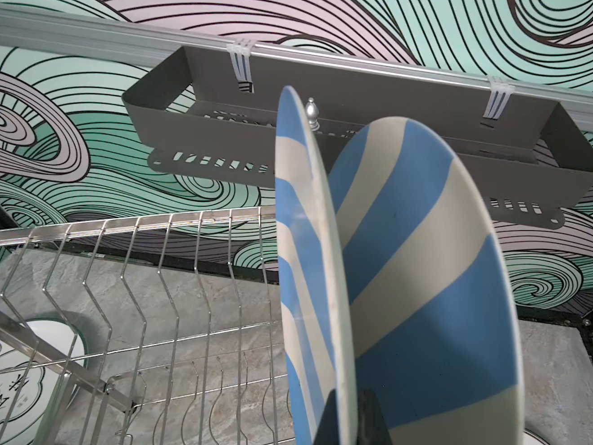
Measured from the camera, the spot at (164, 179) is 0.557 m away.
The spot at (116, 284) and the spot at (283, 303) are 0.501 m apart.
The real-world distance between the spot at (551, 174) and the spot at (202, 29) is approximately 0.380 m.
The camera sees the spot at (283, 303) at a depth of 0.243 m.
